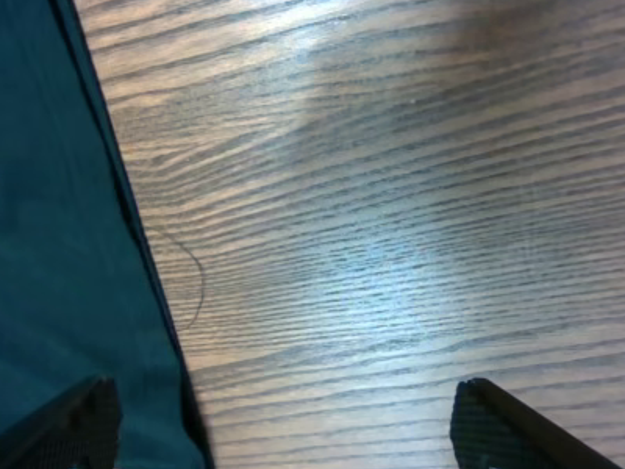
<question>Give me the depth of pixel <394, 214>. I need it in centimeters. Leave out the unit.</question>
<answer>17</answer>
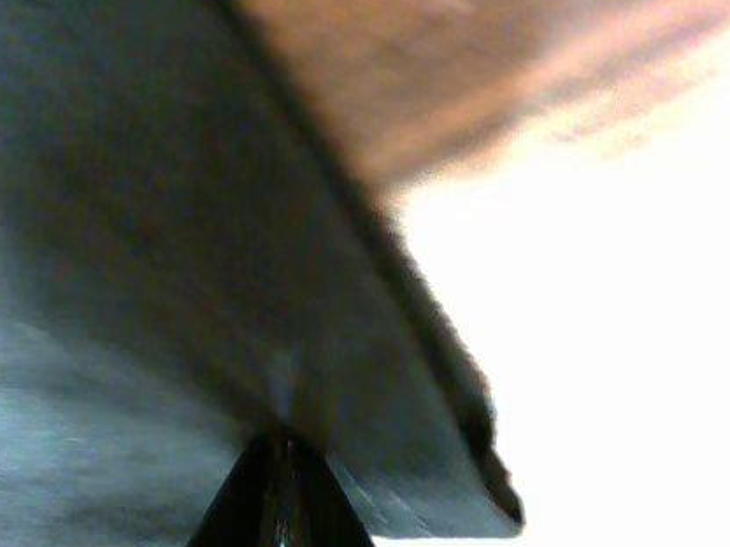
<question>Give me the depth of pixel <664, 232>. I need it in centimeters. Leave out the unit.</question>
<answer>7</answer>
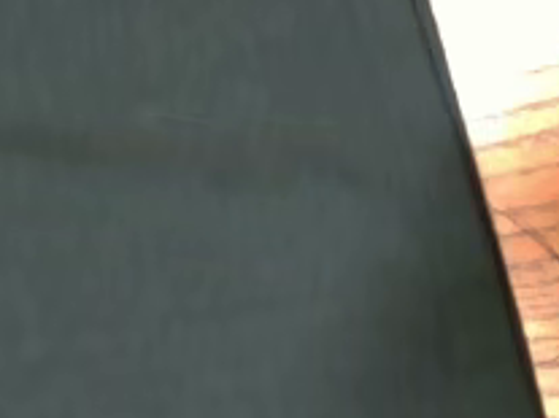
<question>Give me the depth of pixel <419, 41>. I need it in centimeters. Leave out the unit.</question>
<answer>26</answer>
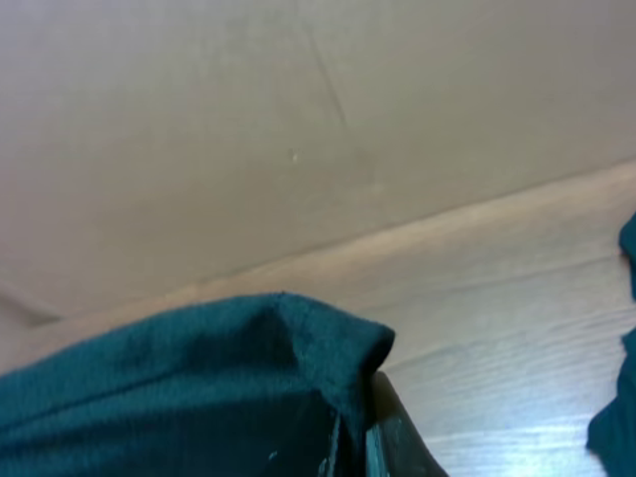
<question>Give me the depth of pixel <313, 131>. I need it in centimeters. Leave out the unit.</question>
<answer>65</answer>
